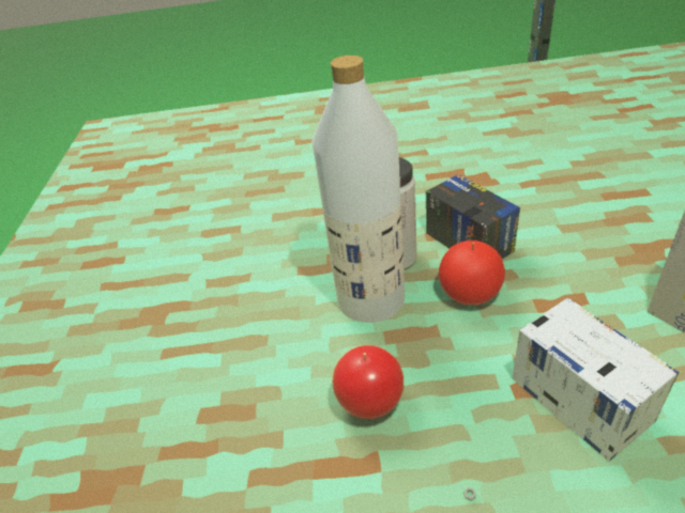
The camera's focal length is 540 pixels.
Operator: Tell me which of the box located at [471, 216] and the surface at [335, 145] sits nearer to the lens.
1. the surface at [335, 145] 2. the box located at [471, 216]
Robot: 1
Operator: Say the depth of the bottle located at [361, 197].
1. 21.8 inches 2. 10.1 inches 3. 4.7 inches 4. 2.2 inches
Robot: 1
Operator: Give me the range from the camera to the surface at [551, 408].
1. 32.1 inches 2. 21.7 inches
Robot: 2
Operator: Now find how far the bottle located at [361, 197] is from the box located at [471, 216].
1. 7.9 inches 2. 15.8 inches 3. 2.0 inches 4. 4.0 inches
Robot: 1
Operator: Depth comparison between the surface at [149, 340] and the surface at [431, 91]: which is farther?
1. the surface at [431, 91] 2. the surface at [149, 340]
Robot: 1
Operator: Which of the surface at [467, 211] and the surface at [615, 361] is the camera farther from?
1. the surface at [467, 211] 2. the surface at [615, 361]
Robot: 1
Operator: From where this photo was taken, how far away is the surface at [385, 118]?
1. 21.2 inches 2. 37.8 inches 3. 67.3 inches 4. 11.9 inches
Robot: 1
